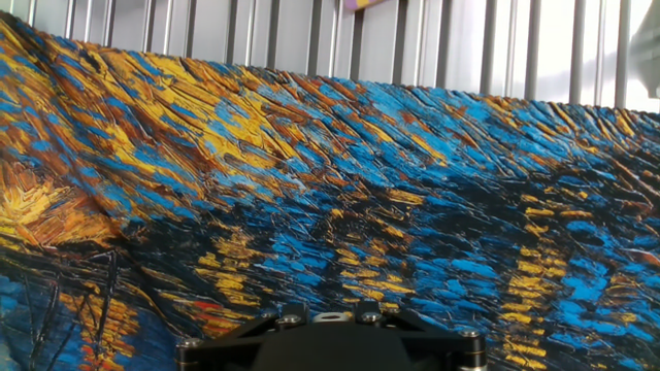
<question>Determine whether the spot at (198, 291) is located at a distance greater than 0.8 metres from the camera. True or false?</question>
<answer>false</answer>
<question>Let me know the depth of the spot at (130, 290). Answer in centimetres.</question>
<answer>44.5 centimetres</answer>
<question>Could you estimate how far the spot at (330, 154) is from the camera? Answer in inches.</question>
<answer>17.4 inches</answer>
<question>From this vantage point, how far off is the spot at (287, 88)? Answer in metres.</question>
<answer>0.443 metres</answer>
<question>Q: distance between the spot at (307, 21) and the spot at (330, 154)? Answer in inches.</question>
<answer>5.1 inches</answer>
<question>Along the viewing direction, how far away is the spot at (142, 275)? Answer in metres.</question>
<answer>0.437 metres</answer>
